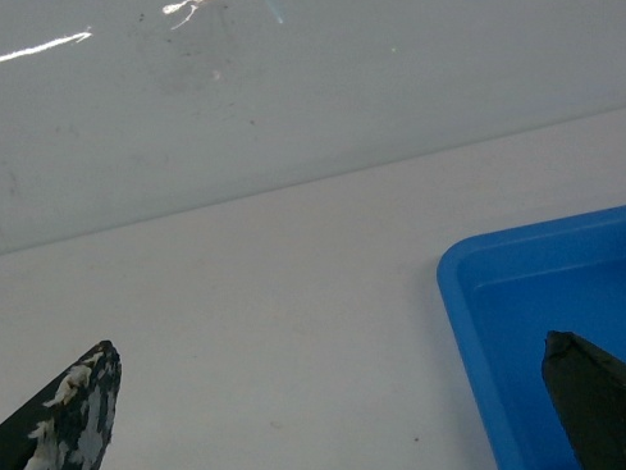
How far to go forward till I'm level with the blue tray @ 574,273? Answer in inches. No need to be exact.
about 9 inches
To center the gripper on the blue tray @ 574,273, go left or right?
right
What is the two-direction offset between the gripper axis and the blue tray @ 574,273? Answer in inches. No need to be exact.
8 inches to the right and 5 inches down
